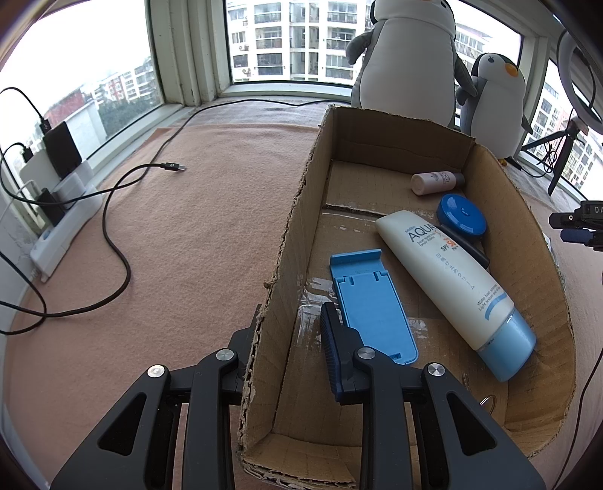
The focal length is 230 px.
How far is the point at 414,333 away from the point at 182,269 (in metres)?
0.161

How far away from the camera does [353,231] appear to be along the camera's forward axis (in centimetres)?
17.0

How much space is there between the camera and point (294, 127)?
11.35 inches

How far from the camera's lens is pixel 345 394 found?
2.58 inches

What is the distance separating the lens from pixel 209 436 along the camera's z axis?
43 mm

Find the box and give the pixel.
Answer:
(286, 241)

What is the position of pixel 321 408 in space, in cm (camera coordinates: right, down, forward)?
(1.2, 8.0, 9.8)

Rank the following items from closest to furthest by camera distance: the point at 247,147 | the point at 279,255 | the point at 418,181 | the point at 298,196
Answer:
the point at 279,255, the point at 298,196, the point at 418,181, the point at 247,147

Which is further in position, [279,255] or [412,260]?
[412,260]

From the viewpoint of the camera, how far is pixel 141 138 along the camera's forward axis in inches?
11.92

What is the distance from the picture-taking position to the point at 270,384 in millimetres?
81

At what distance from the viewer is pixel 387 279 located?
137 millimetres

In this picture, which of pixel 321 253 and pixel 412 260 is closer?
pixel 412 260

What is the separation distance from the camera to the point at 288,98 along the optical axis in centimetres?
39.4

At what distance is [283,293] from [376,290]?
6.9 centimetres

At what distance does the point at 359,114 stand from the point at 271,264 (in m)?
0.164

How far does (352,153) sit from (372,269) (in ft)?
0.449

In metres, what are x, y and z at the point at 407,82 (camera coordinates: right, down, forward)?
(0.158, -0.241, 0.240)
